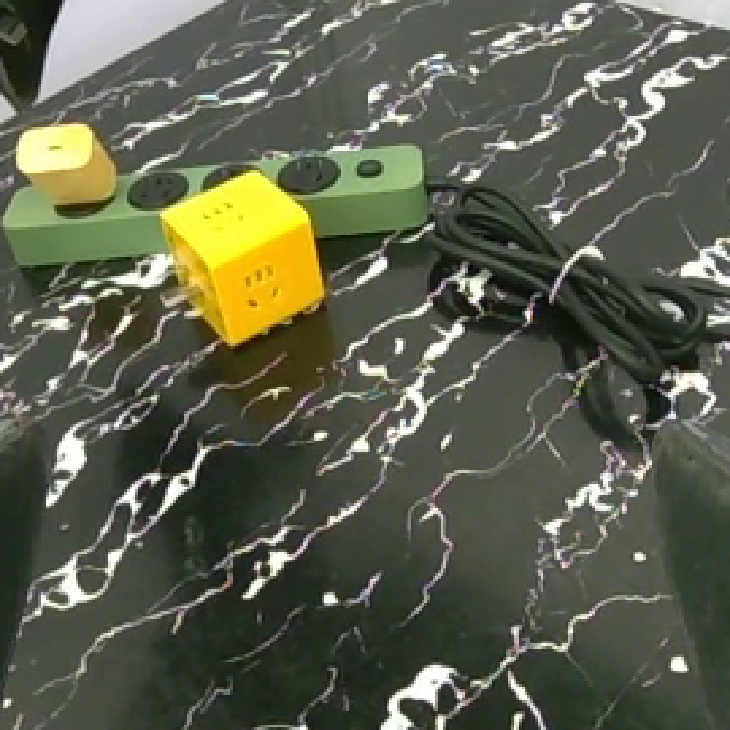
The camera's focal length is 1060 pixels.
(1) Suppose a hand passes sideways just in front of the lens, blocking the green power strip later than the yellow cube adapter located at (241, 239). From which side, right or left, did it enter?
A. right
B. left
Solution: B.
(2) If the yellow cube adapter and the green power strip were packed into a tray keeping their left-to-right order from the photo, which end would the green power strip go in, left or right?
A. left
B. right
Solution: B.
